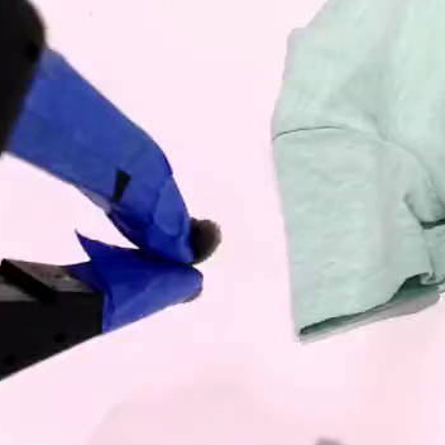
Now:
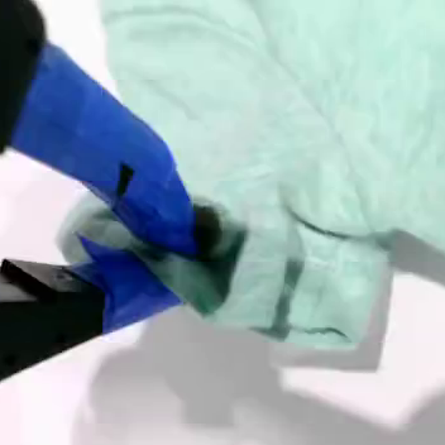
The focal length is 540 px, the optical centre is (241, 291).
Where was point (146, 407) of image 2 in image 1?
[192, 444]
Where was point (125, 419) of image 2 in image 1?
out of view
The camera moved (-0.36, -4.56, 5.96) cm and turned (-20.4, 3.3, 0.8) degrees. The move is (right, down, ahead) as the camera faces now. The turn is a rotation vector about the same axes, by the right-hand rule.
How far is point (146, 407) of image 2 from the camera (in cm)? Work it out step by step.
In image 1: (192, 444)
Lens distortion: too large to triangulate
Estimated depth ≈ 14.8 cm
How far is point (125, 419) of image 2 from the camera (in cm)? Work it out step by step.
In image 1: out of view, so can't triangulate
Estimated depth ≈ 15.2 cm
